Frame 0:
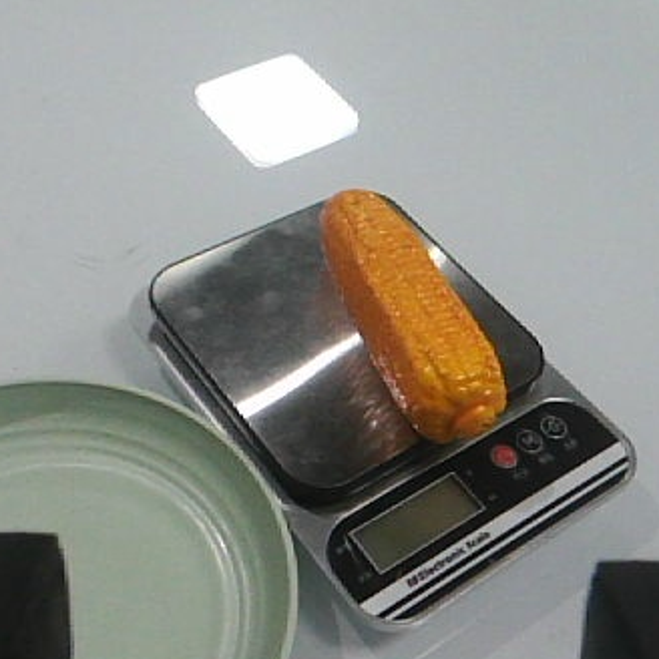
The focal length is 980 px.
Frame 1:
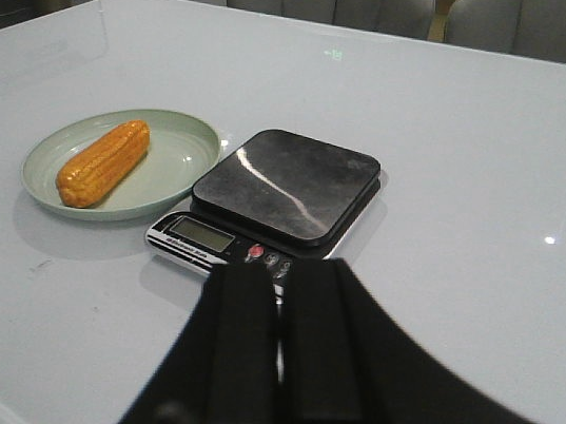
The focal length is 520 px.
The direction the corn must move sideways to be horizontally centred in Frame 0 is left.
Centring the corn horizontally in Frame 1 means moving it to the right.
